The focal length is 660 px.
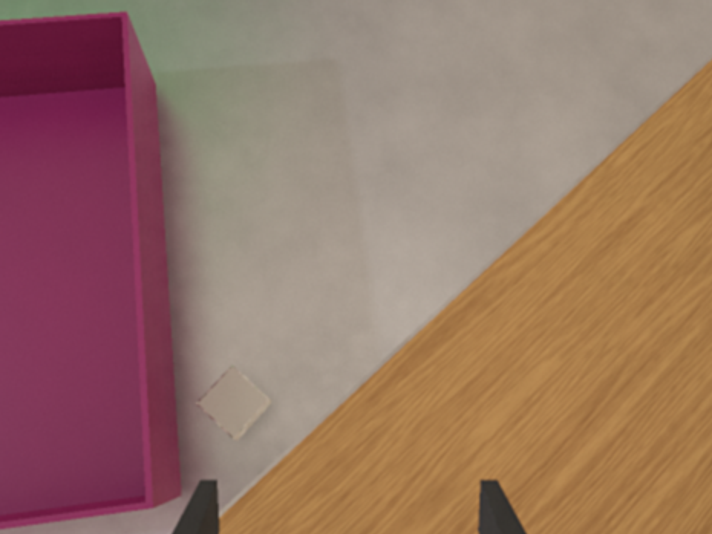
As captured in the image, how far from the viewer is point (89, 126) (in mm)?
347

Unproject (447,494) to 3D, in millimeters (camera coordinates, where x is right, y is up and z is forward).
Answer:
(150, -372, 1080)

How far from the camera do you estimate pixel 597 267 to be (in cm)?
120.6

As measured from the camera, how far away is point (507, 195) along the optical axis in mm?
361

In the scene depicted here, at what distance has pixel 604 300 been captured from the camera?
1.190 m

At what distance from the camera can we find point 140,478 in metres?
0.304

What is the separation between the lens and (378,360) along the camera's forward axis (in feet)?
1.086

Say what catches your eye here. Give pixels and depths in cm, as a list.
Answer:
- cube (233, 403): 29.7 cm

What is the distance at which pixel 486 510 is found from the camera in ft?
0.488

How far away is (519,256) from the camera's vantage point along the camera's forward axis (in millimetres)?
1199

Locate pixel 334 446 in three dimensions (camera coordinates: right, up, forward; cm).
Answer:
(-3.5, -29.5, 108.5)
